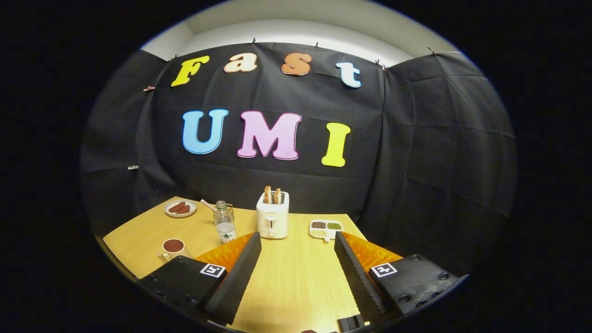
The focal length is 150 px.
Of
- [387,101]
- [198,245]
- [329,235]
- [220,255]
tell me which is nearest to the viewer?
[220,255]

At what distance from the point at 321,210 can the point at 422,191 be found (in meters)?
0.656

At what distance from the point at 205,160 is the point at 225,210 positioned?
55.7 cm

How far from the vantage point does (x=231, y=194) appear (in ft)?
2.824

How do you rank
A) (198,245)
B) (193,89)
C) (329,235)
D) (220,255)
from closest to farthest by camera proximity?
(220,255), (198,245), (329,235), (193,89)

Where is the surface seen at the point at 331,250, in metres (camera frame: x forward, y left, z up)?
(0.501, -0.124, -0.343)

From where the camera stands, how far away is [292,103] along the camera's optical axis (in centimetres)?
80.1

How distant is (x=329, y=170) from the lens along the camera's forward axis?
91.2cm

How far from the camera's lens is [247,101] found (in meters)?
0.764

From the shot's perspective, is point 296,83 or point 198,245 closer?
point 198,245

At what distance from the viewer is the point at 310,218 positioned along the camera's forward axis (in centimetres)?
75.7

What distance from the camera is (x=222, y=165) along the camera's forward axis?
2.686 ft

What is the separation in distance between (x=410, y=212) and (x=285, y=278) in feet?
2.599

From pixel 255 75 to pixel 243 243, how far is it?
1008 mm

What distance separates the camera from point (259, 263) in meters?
0.405

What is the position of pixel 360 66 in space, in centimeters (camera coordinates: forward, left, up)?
(78.0, -45.5, 90.2)

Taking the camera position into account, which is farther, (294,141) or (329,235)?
(294,141)

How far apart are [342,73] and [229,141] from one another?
2.952ft

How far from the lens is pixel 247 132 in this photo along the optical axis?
79.9 centimetres

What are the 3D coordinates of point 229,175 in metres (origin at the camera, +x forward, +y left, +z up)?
(0.835, 0.416, -0.018)

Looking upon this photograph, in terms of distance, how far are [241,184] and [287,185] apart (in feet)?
0.902

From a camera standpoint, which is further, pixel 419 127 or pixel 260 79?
pixel 260 79

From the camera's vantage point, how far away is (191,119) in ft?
2.396
